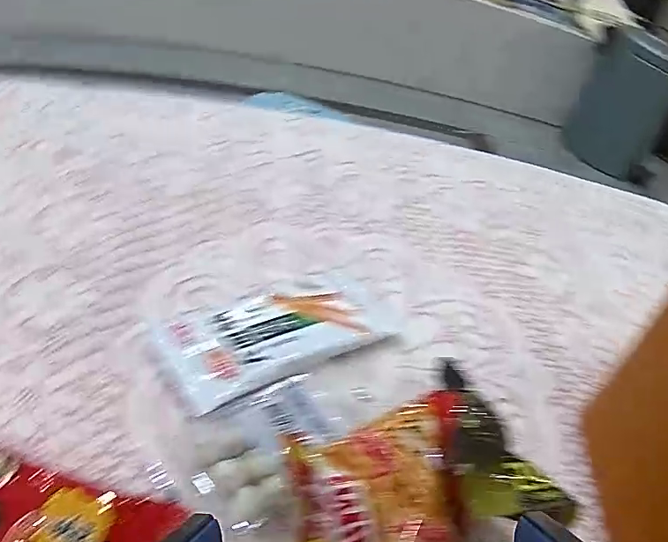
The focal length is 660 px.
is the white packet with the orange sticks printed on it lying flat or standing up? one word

flat

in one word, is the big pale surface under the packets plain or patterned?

patterned

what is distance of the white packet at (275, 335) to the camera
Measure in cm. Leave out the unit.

35.8

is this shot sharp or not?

no, it's pretty blurry, as if the camera was moving.

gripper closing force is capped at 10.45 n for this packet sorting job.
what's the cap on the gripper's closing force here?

the closing force is capped at 10.45 n.

